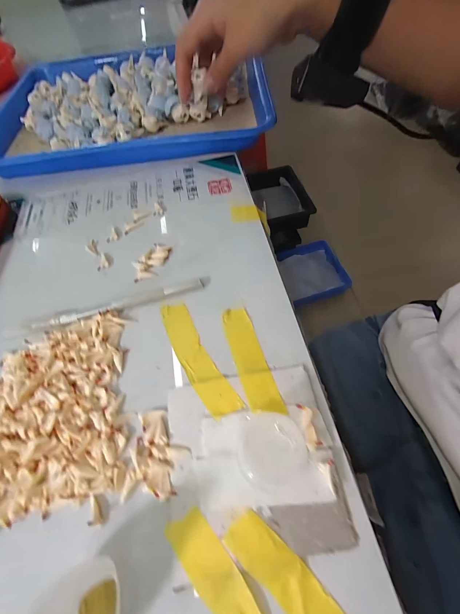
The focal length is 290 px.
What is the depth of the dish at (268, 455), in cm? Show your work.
Edges: (268, 412), (268, 489)
Actual span ≈ 4.3 cm
Span in pixels = 489 - 412 = 77 px
Distance from the camera = focal length * actual span / span in pixels = 290 * 4.3 / 77 = 16.2 cm
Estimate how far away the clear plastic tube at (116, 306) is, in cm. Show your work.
Edges: (28, 327), (209, 282)
Actual span ≈ 14.3 cm
Span in pixels = sqrt((209 - 28)^2 + (327 - 282)^2) = 187 px
Distance from the camera = focal length * actual span / span in pixels = 290 * 14.3 / 187 = 22.2 cm
